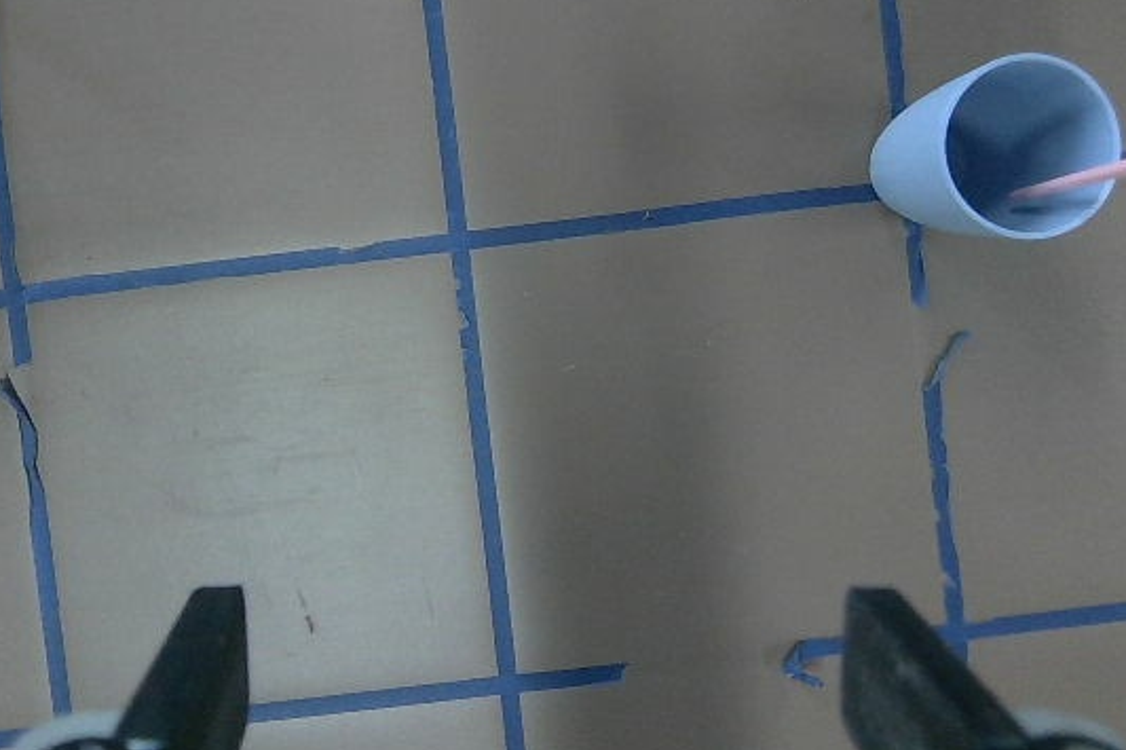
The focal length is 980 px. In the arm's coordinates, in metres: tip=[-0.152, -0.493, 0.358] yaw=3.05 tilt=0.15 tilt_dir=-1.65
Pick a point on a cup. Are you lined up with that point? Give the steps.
Cup: at (1027, 119)
Where the gripper would land: (493, 392)
Gap right in the image ~ 0.255 m
Gap up in the image ~ 0.131 m
Image right, in the arm's axes = (cos(yaw), sin(yaw)) = (cos(3.05), sin(3.05)) = (-0.996, 0.091)
Image up, in the arm's axes = (-sin(yaw), cos(yaw)) = (-0.091, -0.996)
Move = gap right * image right + gap up * image up = 0.255 * (-0.996, 0.091) + 0.131 * (-0.091, -0.996) = (-0.266, -0.107) m
Goal = tip + move = (-0.152, -0.493) + (-0.266, -0.107) = (-0.418, -0.600) m
Distance to move = sqrt((-0.266)**2 + (-0.107)**2) = 0.287 m
Lined up (within 0.02 m)? 0.287 >= 0.02, so no
